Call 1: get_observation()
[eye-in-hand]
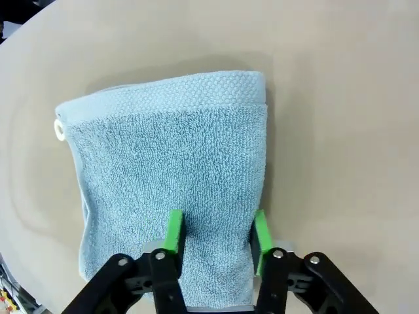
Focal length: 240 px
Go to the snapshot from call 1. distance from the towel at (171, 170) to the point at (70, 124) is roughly 8.9 centimeters
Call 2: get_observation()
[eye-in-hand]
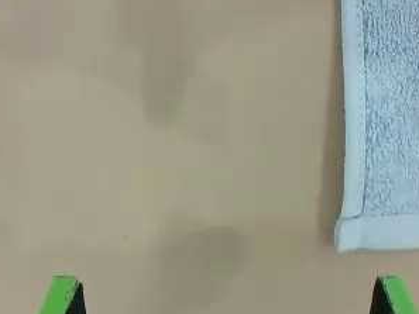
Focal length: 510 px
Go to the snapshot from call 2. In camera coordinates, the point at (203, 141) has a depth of 18.6 centimeters.
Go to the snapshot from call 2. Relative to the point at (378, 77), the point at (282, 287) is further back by 3.3 centimeters.
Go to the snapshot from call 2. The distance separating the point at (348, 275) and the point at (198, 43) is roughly 11.2 centimeters.
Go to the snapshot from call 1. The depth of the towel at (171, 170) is 14.4 centimeters.
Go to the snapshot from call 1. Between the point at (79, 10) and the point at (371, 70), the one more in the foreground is the point at (371, 70).
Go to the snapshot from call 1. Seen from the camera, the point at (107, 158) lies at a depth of 15.6 centimeters.
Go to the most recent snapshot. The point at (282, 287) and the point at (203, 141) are 7.1 centimeters apart.
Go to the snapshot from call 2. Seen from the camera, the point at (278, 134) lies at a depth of 18.3 centimeters.
